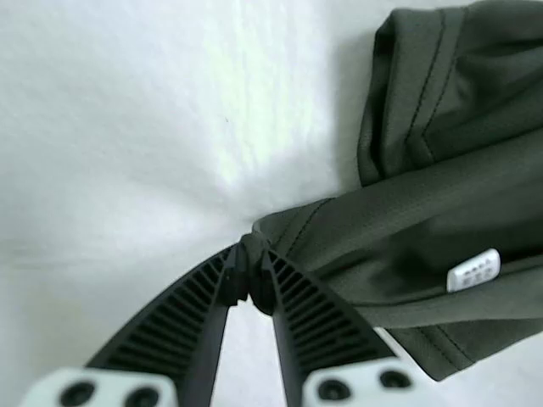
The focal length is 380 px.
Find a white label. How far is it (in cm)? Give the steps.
Pixel: (472, 272)
Endpoints: (466, 260), (478, 284)
Span in pixels = √((478 − 466)² + (284 − 260)²) = 27 px
Actual span ≈ 1.0 cm
Distance = focal length × actual span / span in pixels = 380 × 1.0 / 27 = 14.1 cm
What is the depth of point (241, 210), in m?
0.15
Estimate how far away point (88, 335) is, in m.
0.18
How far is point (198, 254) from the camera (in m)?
0.16
